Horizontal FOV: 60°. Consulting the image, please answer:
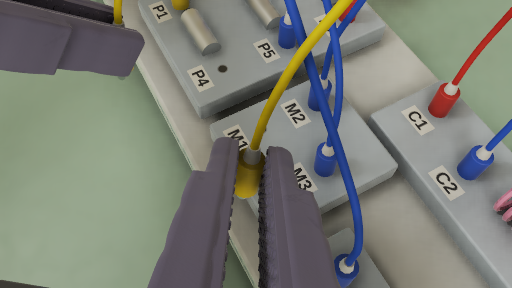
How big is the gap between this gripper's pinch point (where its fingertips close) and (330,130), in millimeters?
47

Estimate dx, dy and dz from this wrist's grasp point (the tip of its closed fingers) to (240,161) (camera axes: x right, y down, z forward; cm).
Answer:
(-0.4, -0.2, -0.9)

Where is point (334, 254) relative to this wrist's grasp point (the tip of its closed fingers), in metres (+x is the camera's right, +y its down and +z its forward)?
(0.049, 0.054, 0.051)

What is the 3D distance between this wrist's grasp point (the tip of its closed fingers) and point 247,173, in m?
0.009

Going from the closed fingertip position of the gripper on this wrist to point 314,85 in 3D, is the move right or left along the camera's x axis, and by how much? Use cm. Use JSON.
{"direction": "right", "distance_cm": 2.6}

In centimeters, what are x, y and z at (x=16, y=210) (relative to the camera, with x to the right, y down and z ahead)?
(-17.5, 4.9, 32.3)

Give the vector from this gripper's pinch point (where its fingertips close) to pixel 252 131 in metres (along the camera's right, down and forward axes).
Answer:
(0.001, -0.019, 0.092)

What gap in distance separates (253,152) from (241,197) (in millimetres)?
35

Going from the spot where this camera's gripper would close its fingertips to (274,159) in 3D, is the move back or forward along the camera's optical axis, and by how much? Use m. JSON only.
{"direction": "back", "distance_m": 0.020}

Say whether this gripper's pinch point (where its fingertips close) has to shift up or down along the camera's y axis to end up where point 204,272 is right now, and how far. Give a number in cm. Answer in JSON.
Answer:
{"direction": "down", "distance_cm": 2.0}

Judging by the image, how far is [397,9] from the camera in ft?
1.39

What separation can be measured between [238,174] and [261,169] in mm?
11

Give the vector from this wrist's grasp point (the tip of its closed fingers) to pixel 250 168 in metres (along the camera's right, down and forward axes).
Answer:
(0.001, 0.001, -0.010)

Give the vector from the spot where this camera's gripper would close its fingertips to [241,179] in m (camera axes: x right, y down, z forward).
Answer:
(-0.004, 0.006, -0.004)

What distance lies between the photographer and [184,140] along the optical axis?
0.32m

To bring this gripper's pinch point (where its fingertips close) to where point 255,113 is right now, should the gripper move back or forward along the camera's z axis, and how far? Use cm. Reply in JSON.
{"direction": "forward", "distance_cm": 9.9}

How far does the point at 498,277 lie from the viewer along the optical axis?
254mm

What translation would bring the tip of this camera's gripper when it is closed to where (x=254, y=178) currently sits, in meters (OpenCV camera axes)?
(0.002, 0.006, -0.005)

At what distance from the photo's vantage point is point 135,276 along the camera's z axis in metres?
0.30
